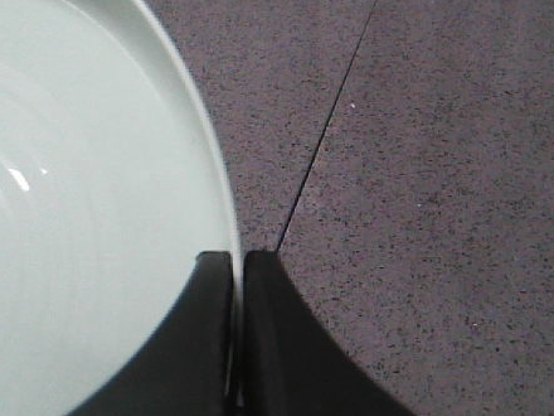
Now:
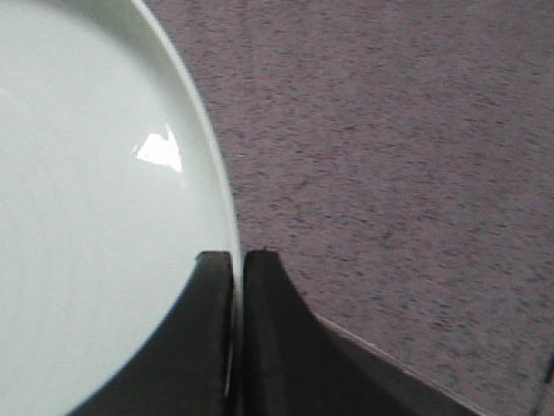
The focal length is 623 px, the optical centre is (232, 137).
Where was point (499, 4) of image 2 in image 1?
[238, 1]
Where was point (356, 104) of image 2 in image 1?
hidden
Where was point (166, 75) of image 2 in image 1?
moved
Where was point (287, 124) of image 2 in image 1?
hidden
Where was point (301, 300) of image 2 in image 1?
on the gripper
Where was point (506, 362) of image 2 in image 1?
hidden
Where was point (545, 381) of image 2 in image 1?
hidden
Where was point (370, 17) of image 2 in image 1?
hidden
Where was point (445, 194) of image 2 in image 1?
hidden
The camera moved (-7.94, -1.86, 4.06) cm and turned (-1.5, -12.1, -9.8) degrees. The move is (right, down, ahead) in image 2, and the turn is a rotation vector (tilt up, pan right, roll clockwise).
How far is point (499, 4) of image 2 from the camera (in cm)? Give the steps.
Same point in image 1: (238, 1)
Lens distortion: small
Corrected for the turn = (238, 1) rotated by (1.5, 12.1, 9.8) degrees = (397, -6)
Disparity in x = 397 - 499 = -102 px
Pixels from centre = 397 - 232 = 165 px
Depth = (focal length * move right - pixels from centre * move ahead) / disparity = (623 * (-7.94) - 165 * 4.06) / (-102) = (-4946.62 - 669.9) / (-102) = -5616.52 / (-102) = 55.1 cm
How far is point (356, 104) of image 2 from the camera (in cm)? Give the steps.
Same point in image 1: hidden, so can't triangulate
Depth ≈ 47.4 cm
